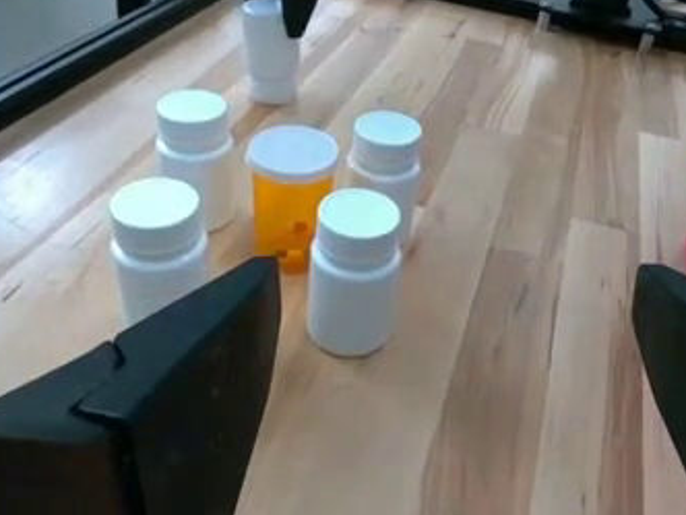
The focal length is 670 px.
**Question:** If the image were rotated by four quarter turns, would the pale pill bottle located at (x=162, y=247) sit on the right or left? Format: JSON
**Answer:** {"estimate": "left"}

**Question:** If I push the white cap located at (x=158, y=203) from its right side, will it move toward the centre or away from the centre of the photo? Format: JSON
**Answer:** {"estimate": "away from the centre"}

